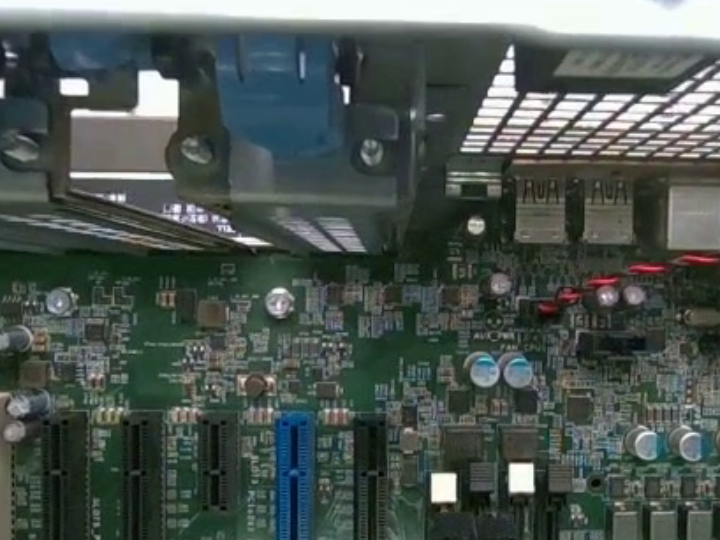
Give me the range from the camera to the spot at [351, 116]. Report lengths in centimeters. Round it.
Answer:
~8 centimeters.
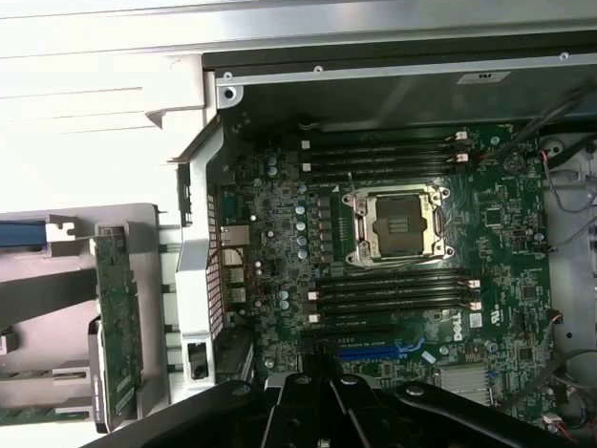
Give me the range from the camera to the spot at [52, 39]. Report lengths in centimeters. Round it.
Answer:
~37 centimeters.
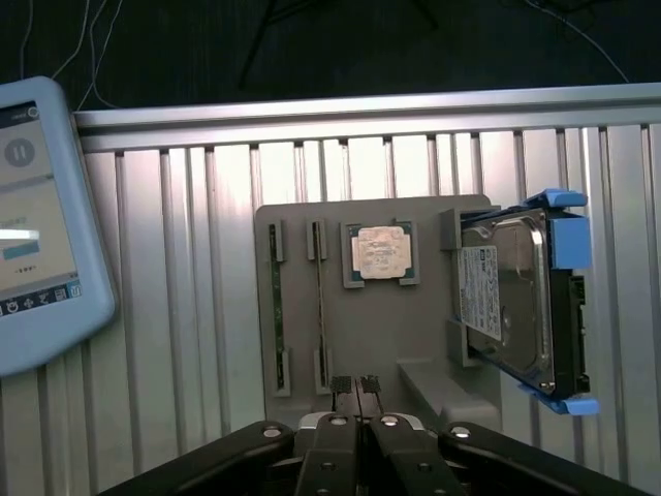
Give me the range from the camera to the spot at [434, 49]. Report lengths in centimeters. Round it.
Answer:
~119 centimeters.
